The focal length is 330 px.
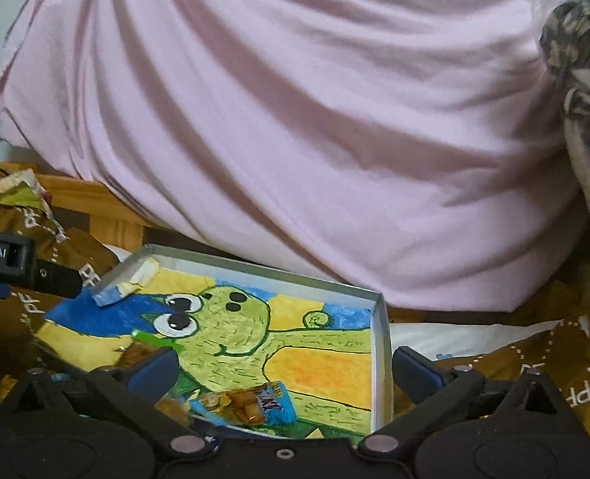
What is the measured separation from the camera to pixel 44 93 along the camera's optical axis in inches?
18.35

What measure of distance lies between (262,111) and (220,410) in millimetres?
399

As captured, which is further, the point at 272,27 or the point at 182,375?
the point at 272,27

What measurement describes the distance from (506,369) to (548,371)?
5.8 cm

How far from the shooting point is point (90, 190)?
0.487 metres

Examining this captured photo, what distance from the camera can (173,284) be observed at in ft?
1.445

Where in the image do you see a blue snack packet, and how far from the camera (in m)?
[250, 401], 0.251 m

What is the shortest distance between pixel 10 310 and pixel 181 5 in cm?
53.1

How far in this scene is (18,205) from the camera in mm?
352

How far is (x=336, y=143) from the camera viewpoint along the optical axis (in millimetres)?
456

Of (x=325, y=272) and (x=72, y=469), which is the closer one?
(x=72, y=469)

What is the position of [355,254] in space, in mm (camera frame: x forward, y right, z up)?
(437, 80, -20)

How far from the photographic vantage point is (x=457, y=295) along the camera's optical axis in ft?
1.381

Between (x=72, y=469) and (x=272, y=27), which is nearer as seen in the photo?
(x=72, y=469)

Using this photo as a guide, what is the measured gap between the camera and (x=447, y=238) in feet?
1.423

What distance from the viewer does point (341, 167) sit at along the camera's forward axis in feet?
1.527

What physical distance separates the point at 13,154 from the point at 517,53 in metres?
0.998

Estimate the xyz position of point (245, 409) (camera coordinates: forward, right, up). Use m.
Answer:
(0.244, -0.040, -0.139)
